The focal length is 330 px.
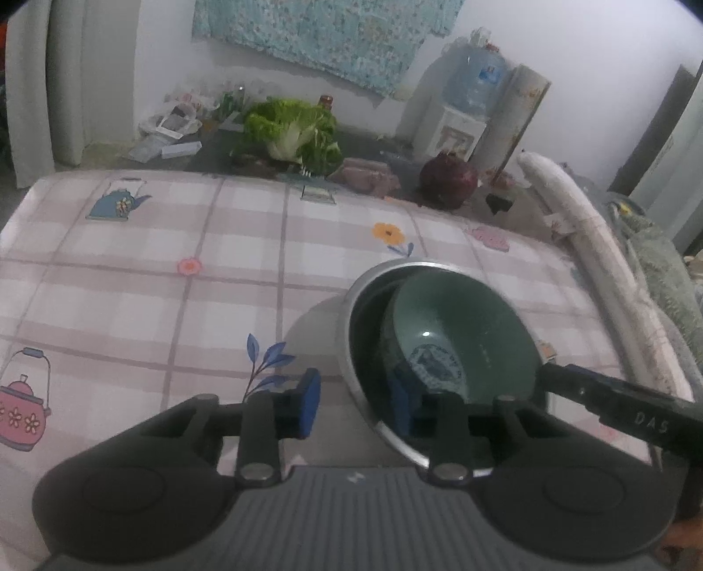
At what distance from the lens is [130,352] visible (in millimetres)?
185

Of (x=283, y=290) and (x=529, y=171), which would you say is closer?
(x=283, y=290)

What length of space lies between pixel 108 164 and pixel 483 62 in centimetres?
184.7

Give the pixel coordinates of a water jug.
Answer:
[472,79]

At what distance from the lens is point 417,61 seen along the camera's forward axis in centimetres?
147.4

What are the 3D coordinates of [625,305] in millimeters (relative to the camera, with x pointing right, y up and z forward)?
(428, -9, 387)

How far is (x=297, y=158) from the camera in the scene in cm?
45.5

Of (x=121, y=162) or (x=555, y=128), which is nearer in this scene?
(x=121, y=162)

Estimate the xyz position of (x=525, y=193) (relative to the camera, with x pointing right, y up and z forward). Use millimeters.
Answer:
(426, 266, 706)

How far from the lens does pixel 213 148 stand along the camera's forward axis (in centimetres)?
46.0

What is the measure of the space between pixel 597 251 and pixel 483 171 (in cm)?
162.4

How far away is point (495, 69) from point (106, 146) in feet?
6.463

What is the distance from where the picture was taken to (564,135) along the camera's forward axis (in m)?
1.670

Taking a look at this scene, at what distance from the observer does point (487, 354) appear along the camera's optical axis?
9.39 inches

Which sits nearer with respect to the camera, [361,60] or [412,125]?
[361,60]

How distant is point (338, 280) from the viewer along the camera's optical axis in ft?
0.929

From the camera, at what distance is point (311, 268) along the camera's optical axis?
283 millimetres

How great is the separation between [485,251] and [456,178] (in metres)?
0.172
